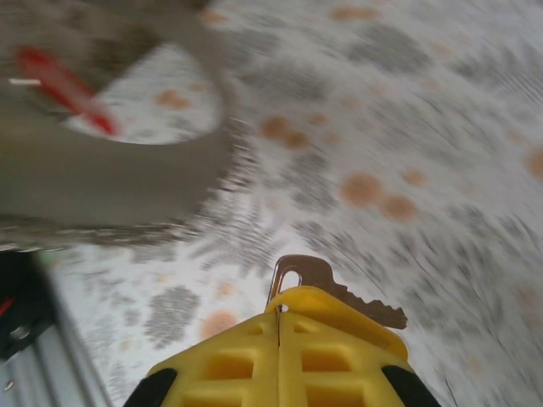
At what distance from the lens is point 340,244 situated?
315 millimetres

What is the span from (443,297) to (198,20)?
63.1 centimetres

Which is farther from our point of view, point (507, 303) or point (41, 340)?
point (41, 340)

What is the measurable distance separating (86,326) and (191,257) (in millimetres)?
134

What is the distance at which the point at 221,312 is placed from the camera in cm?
31.4

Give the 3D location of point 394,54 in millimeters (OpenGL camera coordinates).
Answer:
(157, 193, -426)

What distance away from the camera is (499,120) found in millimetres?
332

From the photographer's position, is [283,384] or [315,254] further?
[315,254]

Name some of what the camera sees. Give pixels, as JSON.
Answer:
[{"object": "key", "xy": [339, 289]}]

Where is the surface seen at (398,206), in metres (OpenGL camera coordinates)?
(0.119, -0.003, -0.317)

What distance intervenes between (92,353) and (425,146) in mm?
401

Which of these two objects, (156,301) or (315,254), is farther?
(156,301)

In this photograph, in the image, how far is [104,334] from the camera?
339mm

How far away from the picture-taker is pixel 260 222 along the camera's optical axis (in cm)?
35.4

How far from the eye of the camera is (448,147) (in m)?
0.334

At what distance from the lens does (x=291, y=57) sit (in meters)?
0.488

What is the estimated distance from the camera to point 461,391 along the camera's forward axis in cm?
23.1

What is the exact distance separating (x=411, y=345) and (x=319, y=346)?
223 mm
